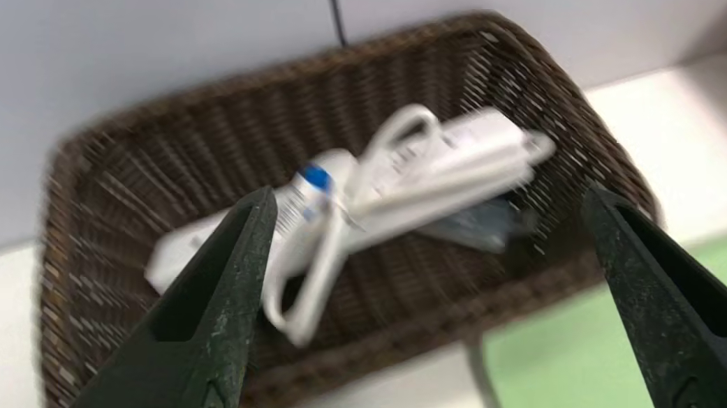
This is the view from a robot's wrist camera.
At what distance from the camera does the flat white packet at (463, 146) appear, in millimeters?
The camera is 266 millimeters from the flat white packet at (463, 146).
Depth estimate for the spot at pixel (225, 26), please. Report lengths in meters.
Roughly 0.27 meters.
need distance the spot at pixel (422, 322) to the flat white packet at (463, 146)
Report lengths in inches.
My estimate is 5 inches.
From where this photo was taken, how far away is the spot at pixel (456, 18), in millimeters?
294 millimeters from the camera.
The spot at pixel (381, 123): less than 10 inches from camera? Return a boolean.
false
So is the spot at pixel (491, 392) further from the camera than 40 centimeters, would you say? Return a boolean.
false
